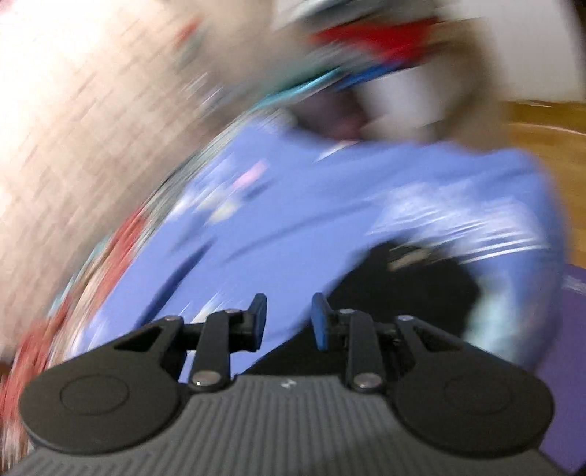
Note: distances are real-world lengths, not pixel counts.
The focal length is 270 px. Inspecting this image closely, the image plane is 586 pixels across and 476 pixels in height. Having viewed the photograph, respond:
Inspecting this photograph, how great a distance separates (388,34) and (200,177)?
61.7 centimetres

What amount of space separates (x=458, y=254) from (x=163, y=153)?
4.638 feet

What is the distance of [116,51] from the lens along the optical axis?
0.977m

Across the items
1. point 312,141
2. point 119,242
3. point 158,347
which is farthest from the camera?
point 119,242

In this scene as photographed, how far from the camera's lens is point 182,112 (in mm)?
1269

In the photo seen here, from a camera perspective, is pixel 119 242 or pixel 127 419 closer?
pixel 127 419

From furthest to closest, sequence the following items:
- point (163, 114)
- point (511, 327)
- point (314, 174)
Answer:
point (163, 114), point (314, 174), point (511, 327)

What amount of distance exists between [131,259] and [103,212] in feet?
2.422

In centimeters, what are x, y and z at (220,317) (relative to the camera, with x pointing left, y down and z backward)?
(2.3, 2.9, -8.9)

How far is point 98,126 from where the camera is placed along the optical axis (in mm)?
1075

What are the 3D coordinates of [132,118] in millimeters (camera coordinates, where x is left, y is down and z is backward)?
(790, -593, -1154)

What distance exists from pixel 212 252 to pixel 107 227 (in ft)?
3.346

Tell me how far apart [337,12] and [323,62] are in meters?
0.154

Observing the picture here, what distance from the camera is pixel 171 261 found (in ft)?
2.142

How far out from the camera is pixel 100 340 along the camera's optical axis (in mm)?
618

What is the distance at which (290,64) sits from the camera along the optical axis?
1.754 feet

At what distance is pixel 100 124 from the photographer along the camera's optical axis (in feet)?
3.535

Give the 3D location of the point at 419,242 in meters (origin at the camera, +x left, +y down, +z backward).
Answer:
(-0.148, 0.010, -0.280)

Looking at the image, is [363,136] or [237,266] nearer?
[237,266]

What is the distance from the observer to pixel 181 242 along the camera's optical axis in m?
0.673

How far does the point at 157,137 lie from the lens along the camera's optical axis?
49.27 inches

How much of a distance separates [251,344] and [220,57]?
1.106m

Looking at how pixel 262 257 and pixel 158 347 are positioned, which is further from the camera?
pixel 262 257
